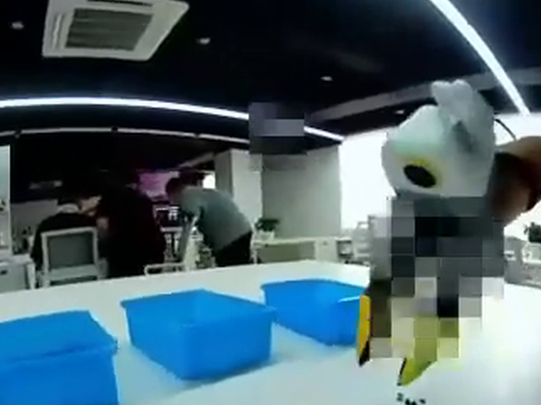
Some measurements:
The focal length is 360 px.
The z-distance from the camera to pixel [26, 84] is 2.75 m.
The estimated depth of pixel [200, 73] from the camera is 3.51 m.
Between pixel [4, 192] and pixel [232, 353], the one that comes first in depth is pixel [232, 353].
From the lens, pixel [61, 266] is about 2.30 m away.
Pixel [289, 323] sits 0.46 m from the camera.
